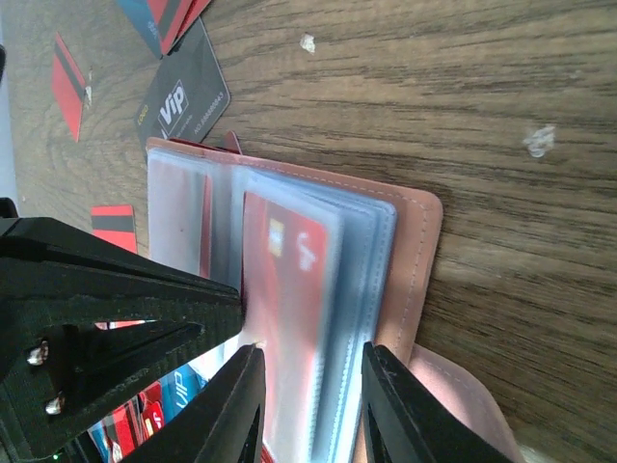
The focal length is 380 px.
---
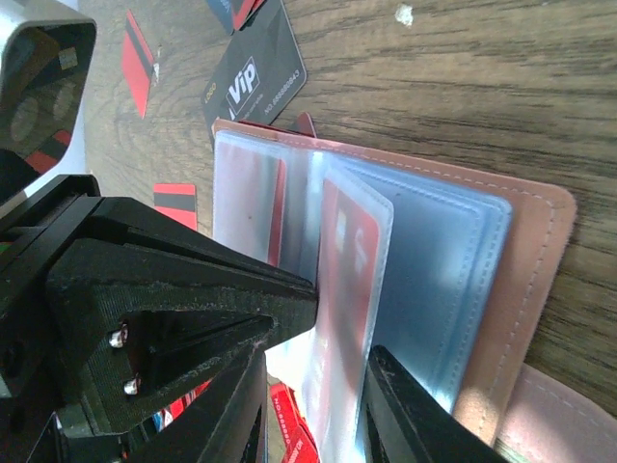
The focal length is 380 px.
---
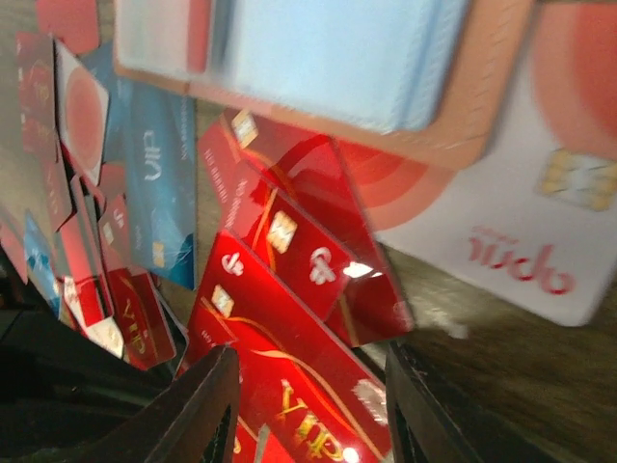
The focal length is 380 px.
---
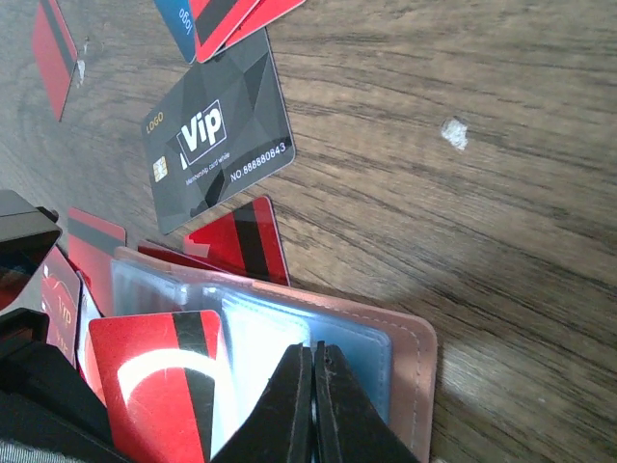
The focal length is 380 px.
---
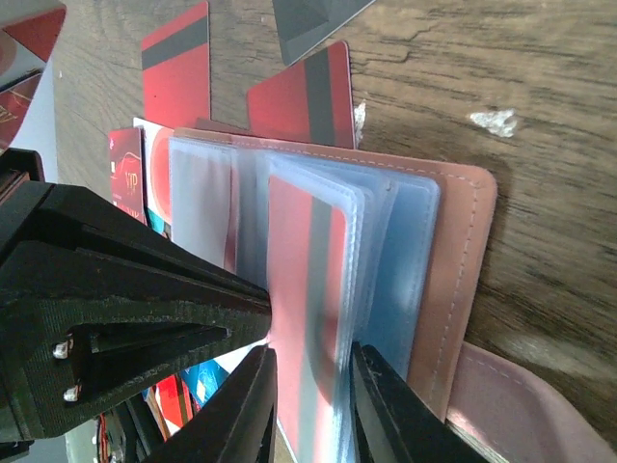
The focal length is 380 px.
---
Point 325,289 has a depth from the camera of 10 centimetres.
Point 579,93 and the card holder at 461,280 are 4 centimetres apart.
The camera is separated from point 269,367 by 9 centimetres.
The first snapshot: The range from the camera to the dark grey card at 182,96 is 18 centimetres.
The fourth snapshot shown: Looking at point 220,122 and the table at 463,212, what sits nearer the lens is the table at 463,212.
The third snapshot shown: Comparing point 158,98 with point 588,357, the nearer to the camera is point 588,357.
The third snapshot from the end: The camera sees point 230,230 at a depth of 13 centimetres.
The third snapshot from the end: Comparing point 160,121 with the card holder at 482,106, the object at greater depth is point 160,121.
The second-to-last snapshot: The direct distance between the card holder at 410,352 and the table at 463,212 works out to 4 centimetres.
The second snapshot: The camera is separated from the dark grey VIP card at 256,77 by 17 centimetres.
